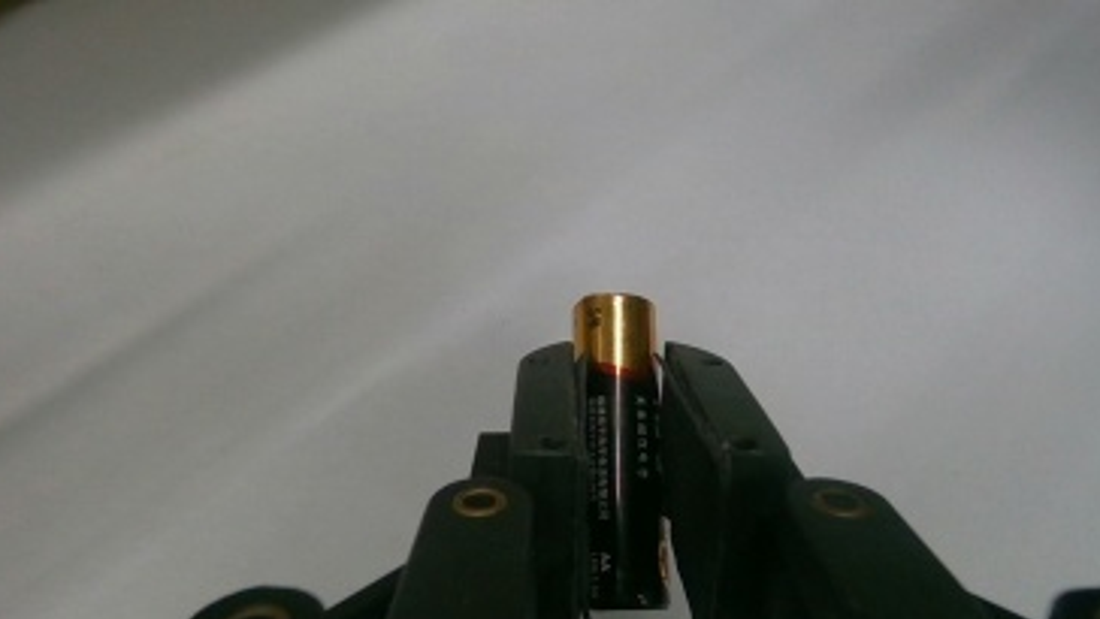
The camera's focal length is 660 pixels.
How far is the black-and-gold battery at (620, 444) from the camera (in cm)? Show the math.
Real size ~ 4.7 cm
Opposite edges: (613, 293), (628, 607)
Apparent size = sqrt((628 - 613)**2 + (607 - 293)**2) = 314 px
Distance from the camera = focal length * real size / apparent size = 660 * 4.7 / 314 = 9.9 cm
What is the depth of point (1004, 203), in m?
0.166
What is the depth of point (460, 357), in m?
0.136
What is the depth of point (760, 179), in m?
0.162
